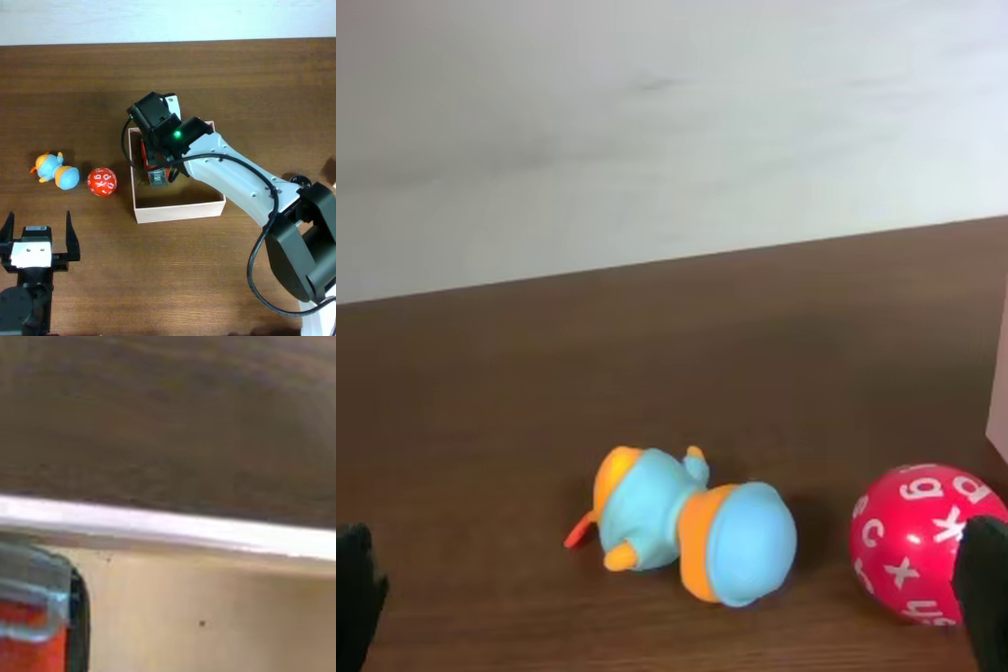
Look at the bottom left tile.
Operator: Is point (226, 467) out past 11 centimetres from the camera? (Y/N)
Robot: Y.
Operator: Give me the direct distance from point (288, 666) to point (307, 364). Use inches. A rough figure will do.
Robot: ~3 inches
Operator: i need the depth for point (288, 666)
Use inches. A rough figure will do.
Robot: That's 7 inches.
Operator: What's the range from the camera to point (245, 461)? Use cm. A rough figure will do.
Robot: It's about 19 centimetres away.
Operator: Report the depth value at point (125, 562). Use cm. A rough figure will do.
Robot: It's 18 centimetres away.
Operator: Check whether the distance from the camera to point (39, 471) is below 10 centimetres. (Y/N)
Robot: N.
